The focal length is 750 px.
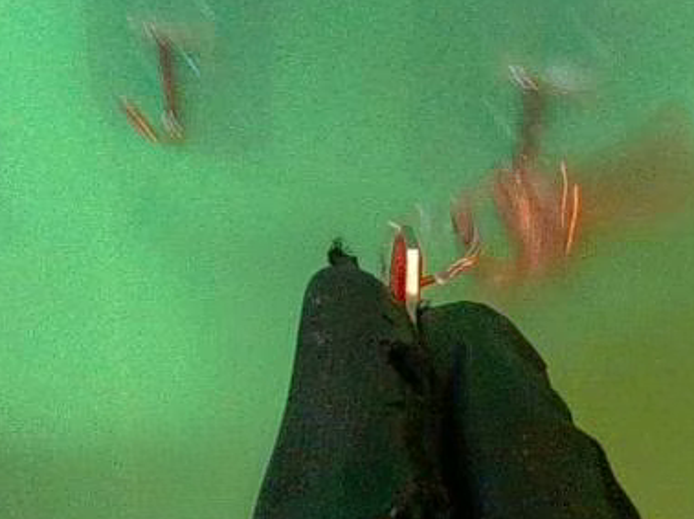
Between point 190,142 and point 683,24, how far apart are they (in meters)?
0.12

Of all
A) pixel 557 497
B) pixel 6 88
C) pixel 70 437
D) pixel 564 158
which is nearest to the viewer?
pixel 557 497

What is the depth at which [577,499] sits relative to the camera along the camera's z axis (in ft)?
0.21

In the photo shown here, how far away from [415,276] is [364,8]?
0.203 feet

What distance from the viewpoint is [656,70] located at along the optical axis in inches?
5.08

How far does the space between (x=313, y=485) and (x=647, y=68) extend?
10.1 cm

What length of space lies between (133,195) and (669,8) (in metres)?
0.14

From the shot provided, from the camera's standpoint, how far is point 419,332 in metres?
0.09

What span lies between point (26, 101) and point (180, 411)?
0.329 ft

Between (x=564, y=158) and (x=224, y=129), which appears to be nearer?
(x=564, y=158)

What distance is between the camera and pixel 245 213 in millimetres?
186

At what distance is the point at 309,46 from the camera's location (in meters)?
0.16

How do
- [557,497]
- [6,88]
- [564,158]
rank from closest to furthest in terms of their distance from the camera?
[557,497] → [564,158] → [6,88]

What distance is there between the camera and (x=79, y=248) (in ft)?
0.72

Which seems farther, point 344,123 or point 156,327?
point 156,327

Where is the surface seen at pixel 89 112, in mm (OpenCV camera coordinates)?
(-69, -39, 198)

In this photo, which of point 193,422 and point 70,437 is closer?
point 193,422

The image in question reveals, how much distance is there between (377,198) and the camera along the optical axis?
16.7cm

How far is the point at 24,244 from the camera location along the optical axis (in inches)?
9.18

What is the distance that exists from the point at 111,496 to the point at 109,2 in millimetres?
170

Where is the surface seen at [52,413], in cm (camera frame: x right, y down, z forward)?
(-10.4, 5.4, 26.3)

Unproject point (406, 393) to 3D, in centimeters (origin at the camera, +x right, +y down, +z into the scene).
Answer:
(0.6, 1.3, 7.4)

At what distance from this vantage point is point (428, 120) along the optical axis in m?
0.15
